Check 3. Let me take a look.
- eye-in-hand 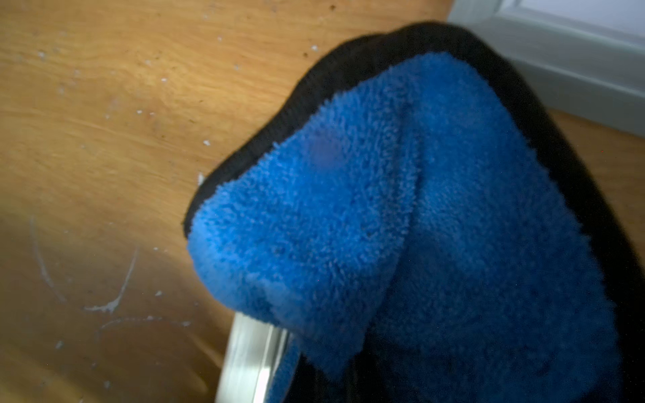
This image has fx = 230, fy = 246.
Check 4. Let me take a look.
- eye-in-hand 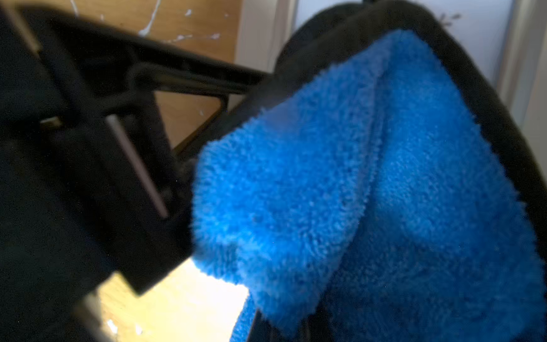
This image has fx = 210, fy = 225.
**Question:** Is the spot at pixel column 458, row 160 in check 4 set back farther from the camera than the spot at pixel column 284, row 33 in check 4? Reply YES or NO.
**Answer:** NO

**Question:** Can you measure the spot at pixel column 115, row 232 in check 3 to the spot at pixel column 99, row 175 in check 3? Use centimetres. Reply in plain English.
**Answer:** My estimate is 3.8 cm.

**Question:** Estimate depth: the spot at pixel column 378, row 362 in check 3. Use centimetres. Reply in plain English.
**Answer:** 7.3 cm.

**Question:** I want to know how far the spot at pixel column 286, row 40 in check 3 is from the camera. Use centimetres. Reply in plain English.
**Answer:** Around 12.8 cm.

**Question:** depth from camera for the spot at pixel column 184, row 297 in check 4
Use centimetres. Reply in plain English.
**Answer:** 14.4 cm.

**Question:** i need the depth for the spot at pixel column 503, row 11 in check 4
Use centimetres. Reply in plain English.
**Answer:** The spot at pixel column 503, row 11 in check 4 sits about 8.8 cm away.

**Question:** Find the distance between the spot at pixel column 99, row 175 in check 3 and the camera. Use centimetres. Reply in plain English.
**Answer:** It's about 15.0 cm away.

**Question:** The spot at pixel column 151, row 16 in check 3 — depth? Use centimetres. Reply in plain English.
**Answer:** 14.9 cm from the camera.

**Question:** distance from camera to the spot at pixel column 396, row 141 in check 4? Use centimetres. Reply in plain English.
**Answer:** Close to 7.7 cm.

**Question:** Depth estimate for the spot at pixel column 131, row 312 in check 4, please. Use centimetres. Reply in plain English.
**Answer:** 15.7 cm.

